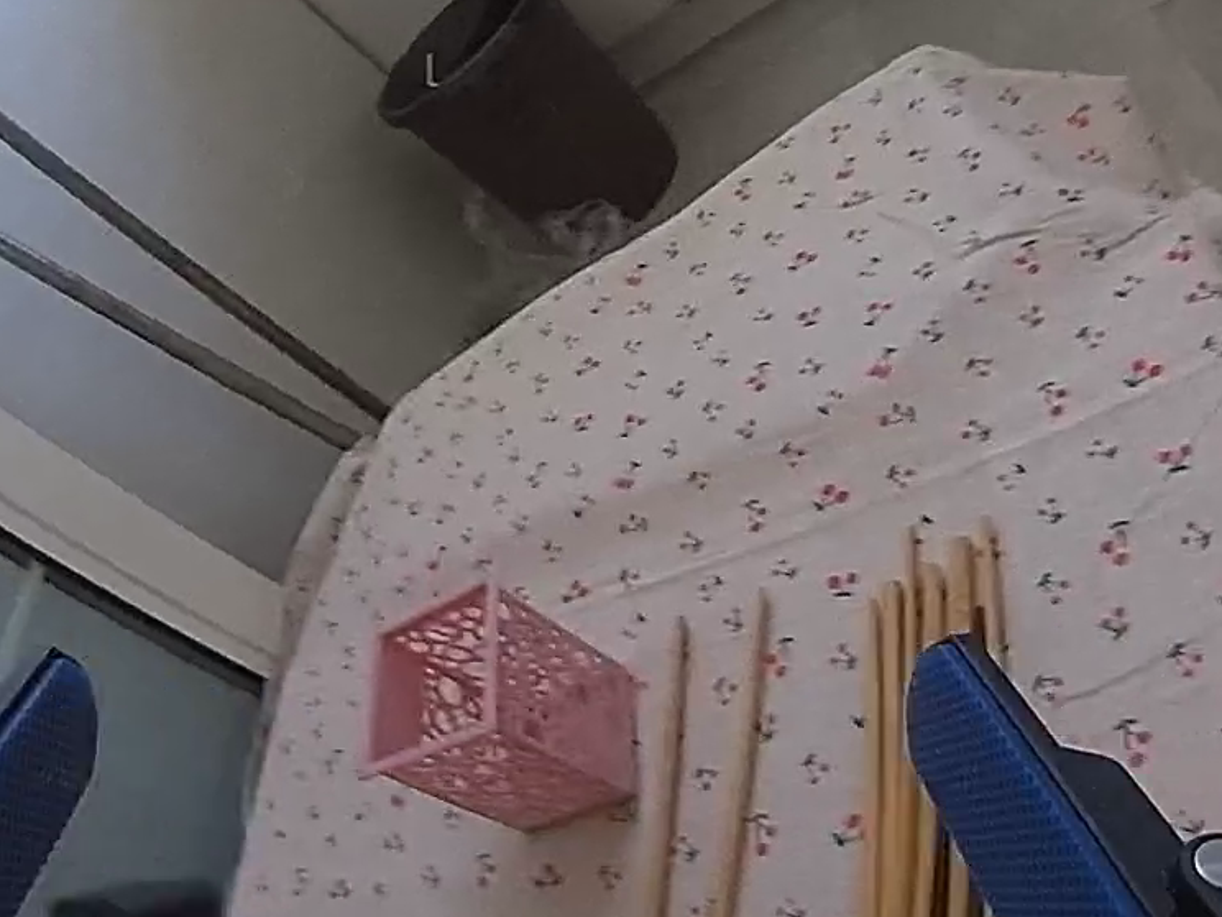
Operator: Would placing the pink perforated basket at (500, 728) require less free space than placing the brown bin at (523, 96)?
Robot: yes
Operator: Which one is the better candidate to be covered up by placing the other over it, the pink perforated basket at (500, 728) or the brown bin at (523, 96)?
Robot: the pink perforated basket
